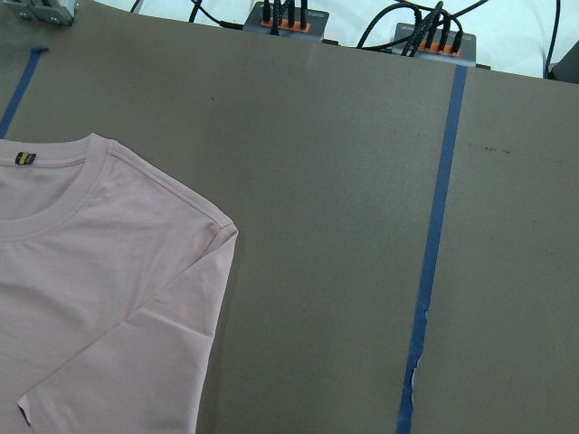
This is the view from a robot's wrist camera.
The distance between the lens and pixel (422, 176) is 14.0 inches.
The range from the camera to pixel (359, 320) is 12.9 inches.
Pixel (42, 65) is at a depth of 16.0 inches.
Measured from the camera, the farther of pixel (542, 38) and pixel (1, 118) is pixel (542, 38).
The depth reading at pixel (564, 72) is 18.3 inches.
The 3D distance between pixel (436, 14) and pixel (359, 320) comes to 12.8 inches.
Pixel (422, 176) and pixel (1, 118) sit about 15.4 inches from each other.
